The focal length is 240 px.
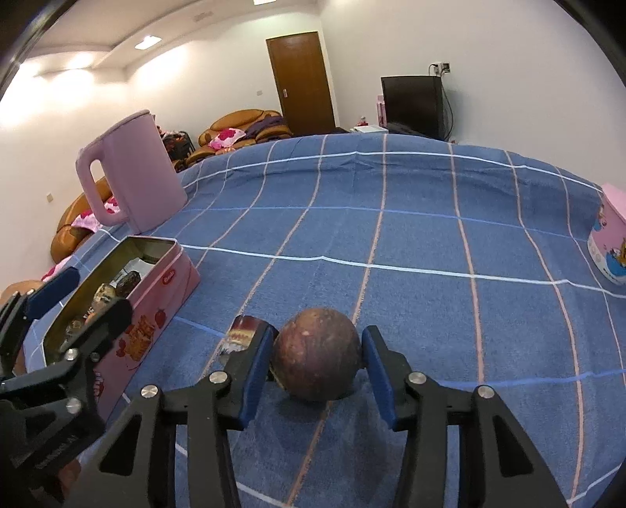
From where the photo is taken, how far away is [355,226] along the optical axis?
9.55 inches

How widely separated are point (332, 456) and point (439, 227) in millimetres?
219

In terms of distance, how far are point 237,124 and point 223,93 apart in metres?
0.779

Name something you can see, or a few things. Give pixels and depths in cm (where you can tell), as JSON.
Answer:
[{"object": "round brown fruit", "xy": [317, 354], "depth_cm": 10.2}, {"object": "pink cartoon cup", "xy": [610, 250]}, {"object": "pink tin", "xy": [157, 244], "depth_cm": 22.8}, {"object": "tall pink kettle", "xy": [133, 176], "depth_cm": 30.5}]

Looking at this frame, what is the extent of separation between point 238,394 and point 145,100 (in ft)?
16.334

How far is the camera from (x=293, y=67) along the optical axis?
297.4cm

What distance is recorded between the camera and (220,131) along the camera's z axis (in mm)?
3048

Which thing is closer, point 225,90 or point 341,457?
point 341,457

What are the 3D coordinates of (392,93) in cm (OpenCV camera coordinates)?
(60.1, -137.2, 144.1)

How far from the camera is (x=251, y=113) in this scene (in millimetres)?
3136

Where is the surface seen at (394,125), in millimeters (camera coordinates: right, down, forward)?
(648, -1186, 1658)

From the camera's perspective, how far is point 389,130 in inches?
67.55

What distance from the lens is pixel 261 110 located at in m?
3.211

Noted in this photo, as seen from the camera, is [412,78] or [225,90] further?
[225,90]

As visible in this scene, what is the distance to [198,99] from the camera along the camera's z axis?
116.35 inches

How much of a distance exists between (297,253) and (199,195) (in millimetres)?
299

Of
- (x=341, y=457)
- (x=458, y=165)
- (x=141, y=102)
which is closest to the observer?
(x=341, y=457)

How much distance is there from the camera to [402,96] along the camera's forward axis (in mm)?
1336
